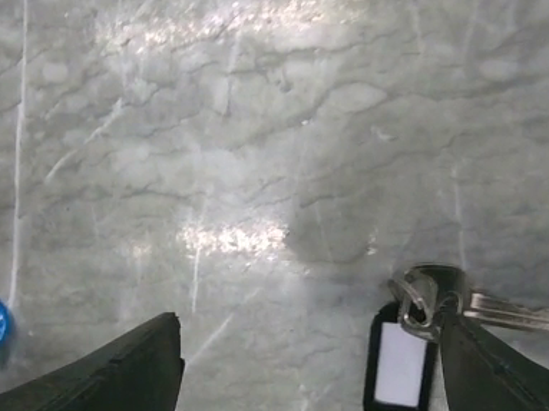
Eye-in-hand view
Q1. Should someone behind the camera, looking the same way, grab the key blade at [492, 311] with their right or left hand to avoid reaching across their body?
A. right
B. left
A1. A.

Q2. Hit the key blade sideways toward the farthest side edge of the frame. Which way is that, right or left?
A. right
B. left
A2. B.

